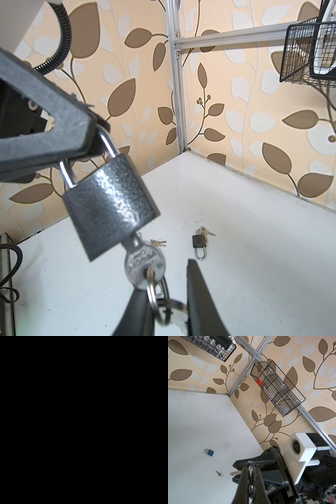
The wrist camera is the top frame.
Is the spot at pixel (79, 221) less than 3 centimetres out from the lens?
Answer:
no
Is the grey padlock at (110, 207) more remote from the camera than the table at (274, 261)?
Answer:
no
how far is the grey padlock at (110, 207) from the table at (274, 261) in real life
Roughly is fine. Say it as you would aloud.
Answer:
forty-seven centimetres
Depth reading at the spot at pixel (334, 166)? Roughly is fine. Say it as you would aloud.
Answer:
forty-nine centimetres
